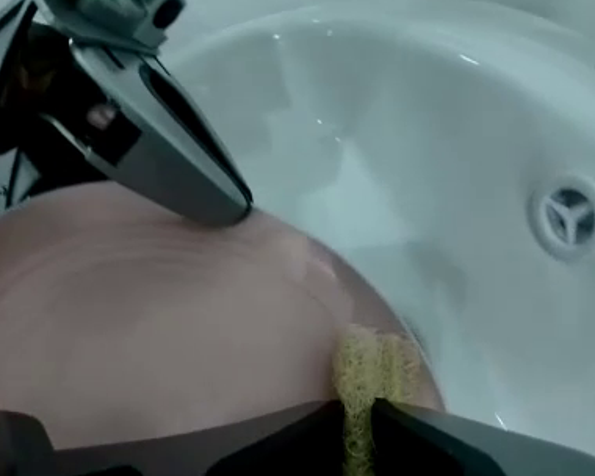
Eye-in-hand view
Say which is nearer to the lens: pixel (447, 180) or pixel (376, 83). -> It looks like pixel (447, 180) is nearer.
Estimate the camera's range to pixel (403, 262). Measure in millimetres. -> Maybe 142 mm.
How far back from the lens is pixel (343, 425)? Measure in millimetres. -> Roughly 85 mm.
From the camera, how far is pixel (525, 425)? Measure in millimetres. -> Pixel (525, 425) sits about 55 mm away.
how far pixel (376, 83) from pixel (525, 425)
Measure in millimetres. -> It comes to 228 mm.
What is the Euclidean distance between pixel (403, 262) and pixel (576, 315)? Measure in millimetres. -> 104 mm or so.
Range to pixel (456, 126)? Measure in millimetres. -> That's 93 mm.
